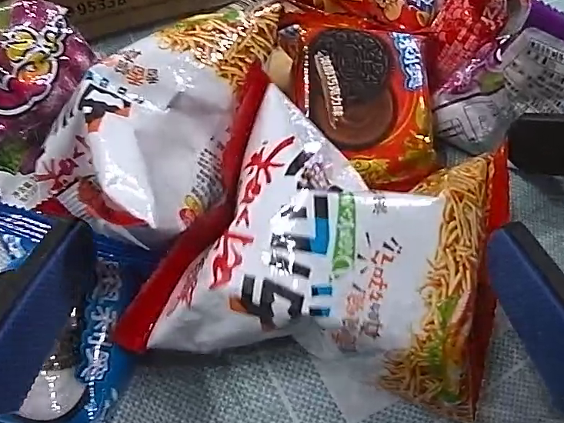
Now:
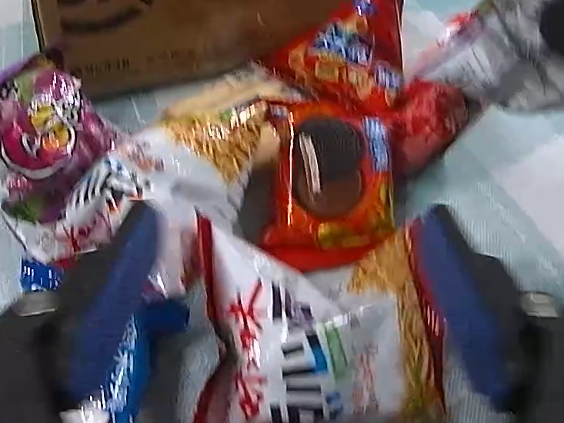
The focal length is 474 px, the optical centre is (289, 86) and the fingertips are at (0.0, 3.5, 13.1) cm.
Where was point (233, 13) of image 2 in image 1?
out of view
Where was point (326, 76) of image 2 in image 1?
out of view
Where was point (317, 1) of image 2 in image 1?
out of view
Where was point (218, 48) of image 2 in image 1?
out of view
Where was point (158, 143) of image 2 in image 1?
[150, 51]
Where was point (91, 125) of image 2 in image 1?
[78, 54]
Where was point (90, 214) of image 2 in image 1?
[70, 140]
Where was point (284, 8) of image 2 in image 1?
out of view
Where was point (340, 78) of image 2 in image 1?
out of view
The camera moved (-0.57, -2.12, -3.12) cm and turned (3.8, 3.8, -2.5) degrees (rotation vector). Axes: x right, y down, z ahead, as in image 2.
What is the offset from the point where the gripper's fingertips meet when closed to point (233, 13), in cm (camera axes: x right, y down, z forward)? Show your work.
In image 1: out of view, so can't triangulate
Estimated depth ≈ 25.3 cm
Right of the camera = (x − centre x) × depth / focal length = (233 − 289) × 25.3 / 474 = -3.0 cm
Down from the camera = (y − centre y) × depth / focal length = (13 − 86) × 25.3 / 474 = -3.9 cm
From the fingertips = (right, down, depth) − fingertips = (-3.0, -3.9, 25.3) − (0.0, 3.5, 13.1) = (-3.0, -7.4, 12.2) cm
Between the fingers? no
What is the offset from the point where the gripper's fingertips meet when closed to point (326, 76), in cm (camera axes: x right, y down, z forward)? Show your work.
In image 1: out of view, so can't triangulate
Estimated depth ≈ 25.2 cm
Right of the camera = (x − centre x) × depth / focal length = (326 − 289) × 25.2 / 474 = 2.0 cm
Down from the camera = (y − centre y) × depth / focal length = (76 − 86) × 25.2 / 474 = -0.5 cm
From the fingertips = (right, down, depth) − fingertips = (2.0, -0.5, 25.2) − (0.0, 3.5, 13.1) = (2.0, -4.0, 12.1) cm
Between the fingers? no
